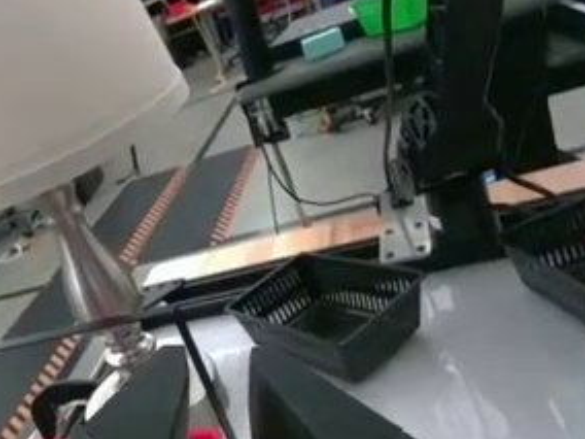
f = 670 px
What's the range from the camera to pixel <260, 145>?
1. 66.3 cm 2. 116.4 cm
2
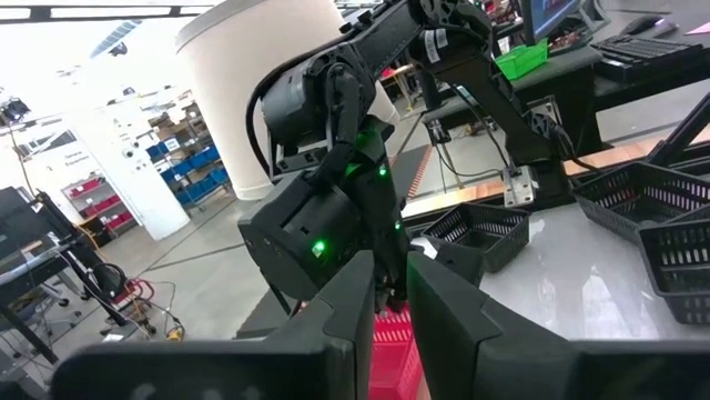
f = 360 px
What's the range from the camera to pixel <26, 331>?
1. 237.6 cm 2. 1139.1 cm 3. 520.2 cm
1
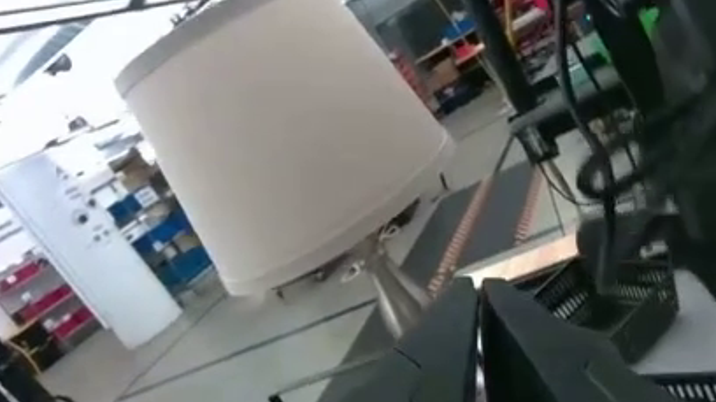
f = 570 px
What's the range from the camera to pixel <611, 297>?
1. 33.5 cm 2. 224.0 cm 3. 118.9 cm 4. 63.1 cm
4
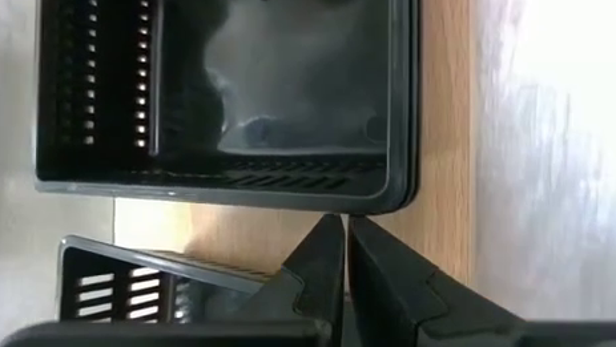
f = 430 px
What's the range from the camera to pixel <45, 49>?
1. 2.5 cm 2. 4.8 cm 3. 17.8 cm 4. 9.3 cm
3
